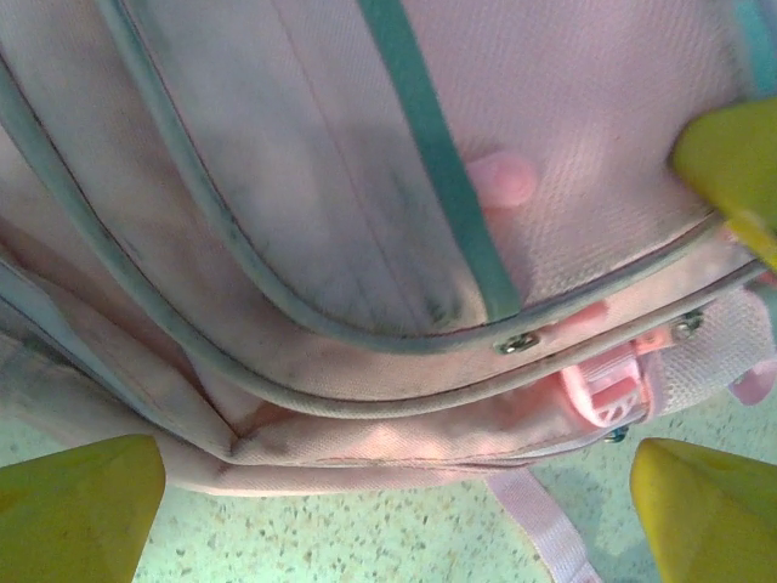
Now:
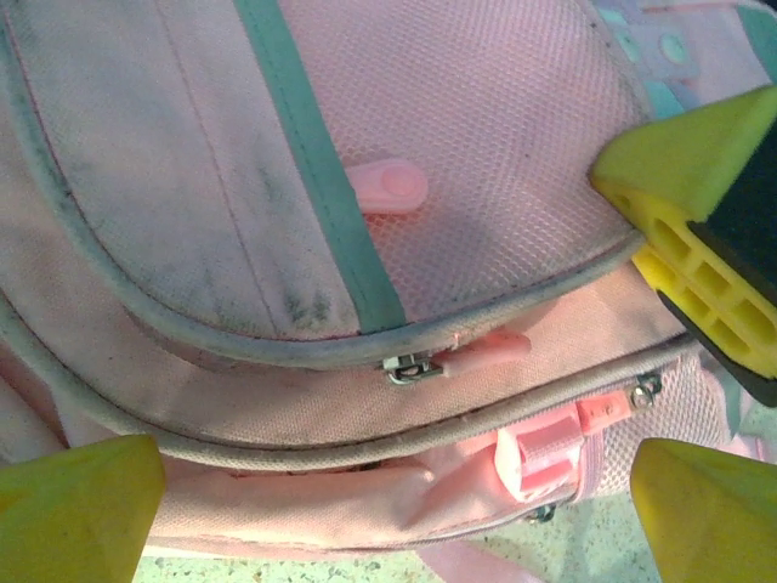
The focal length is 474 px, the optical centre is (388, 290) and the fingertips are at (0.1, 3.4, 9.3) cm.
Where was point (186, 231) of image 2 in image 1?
[334, 243]
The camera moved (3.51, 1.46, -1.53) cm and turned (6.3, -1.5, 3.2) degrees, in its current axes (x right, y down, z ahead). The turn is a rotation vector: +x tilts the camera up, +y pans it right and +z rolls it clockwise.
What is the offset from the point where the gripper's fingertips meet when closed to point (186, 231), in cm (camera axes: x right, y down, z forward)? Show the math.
In image 1: (334, 243)
Lens distortion: small
Without the rotation = (334, 243) rotated by (-6.3, 1.5, -3.2) degrees = (346, 298)
Parallax in x = 346 - 186 = 160 px
Pixels from centre = 346 - 388 = -42 px
Depth = (focal length * move right - pixels from centre * move ahead) / parallax = (474 * 3.51 - (-42) * (-1.53)) / 160 = (1663.74 - 64.26) / 160 = 1599.48 / 160 = 10.0 cm
Right of the camera = (x - centre x) * depth / focal length = (186 - 388) * 10.0 / 474 = -4.3 cm
Down from the camera = (y - centre y) * depth / focal length = (231 - 290) * 10.0 / 474 = -1.2 cm
Offset = (right, down, depth) - fingertips = (-4.3, -1.2, 10.0) - (0.1, 3.4, 9.3) = (-4.4, -4.6, 0.7) cm
Is that point where the fingertips would close? no
